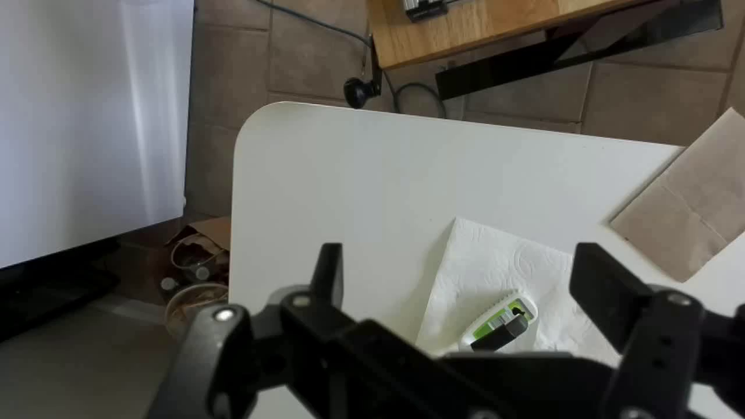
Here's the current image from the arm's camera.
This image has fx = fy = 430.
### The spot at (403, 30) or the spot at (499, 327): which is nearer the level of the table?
It's the spot at (403, 30).

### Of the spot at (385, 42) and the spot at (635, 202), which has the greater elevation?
The spot at (385, 42) is higher.

